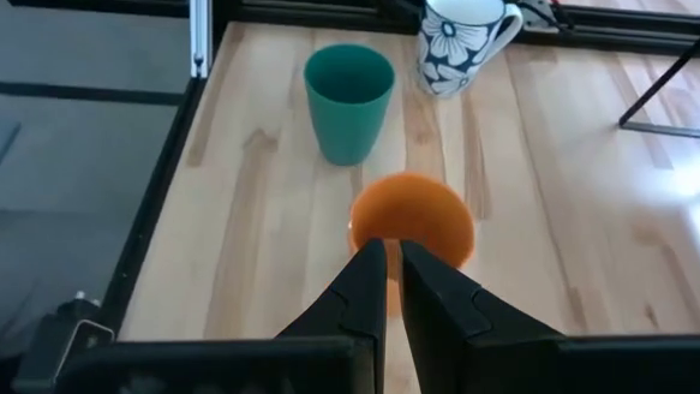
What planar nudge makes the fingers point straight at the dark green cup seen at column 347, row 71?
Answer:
left: 2.6 cm, up: 2.8 cm
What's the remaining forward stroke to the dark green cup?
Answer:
28.6 cm
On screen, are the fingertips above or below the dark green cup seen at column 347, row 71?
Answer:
below
